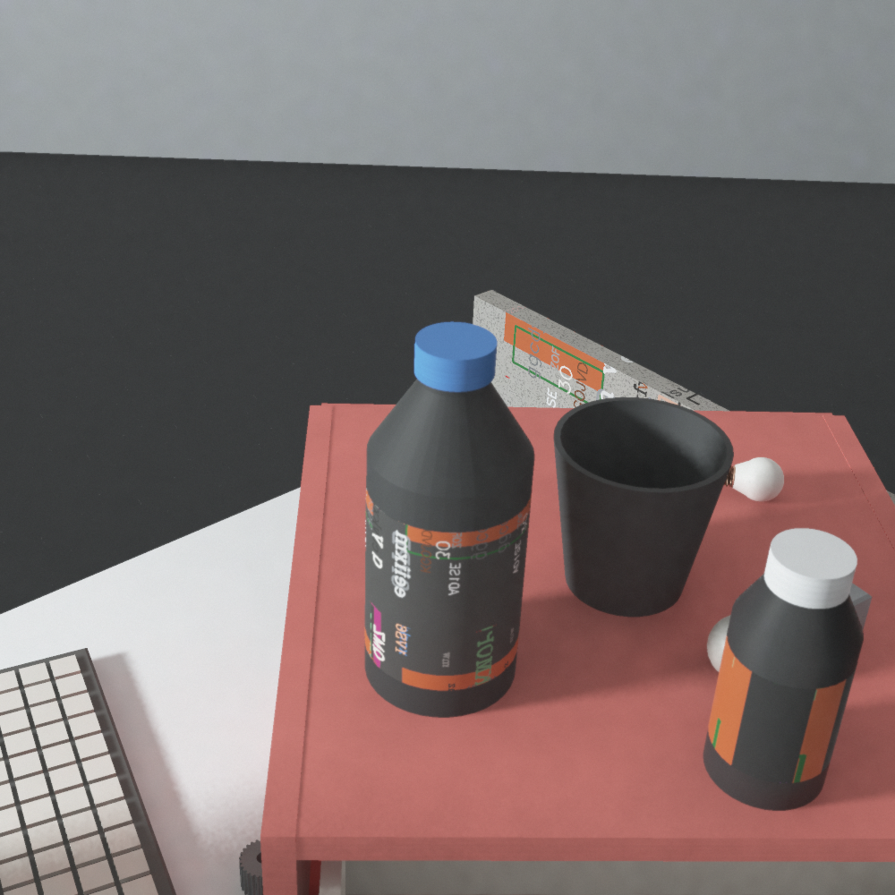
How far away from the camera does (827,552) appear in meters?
0.461

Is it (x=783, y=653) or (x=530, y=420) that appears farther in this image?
(x=530, y=420)

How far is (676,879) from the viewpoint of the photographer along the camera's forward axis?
57.2cm

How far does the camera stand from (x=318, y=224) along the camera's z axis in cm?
332.0

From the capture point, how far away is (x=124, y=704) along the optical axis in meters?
0.825

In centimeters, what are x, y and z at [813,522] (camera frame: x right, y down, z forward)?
(18.5, 3.8, 66.0)

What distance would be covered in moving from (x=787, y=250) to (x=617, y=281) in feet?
1.676

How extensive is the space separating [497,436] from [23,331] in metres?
2.473

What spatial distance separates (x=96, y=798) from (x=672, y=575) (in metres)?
0.366

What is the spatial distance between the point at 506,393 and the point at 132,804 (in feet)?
1.649

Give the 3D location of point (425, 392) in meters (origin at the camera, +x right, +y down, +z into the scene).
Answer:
(-0.008, -0.020, 0.477)

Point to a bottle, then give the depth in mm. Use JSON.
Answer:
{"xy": [447, 532], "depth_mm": 481}

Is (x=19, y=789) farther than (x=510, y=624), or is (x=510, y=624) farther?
(x=19, y=789)

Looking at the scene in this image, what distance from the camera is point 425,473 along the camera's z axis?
474 millimetres

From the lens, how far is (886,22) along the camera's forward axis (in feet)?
11.481

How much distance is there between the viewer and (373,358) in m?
2.725

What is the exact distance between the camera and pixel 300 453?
240.3cm

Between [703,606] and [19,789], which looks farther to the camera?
[19,789]
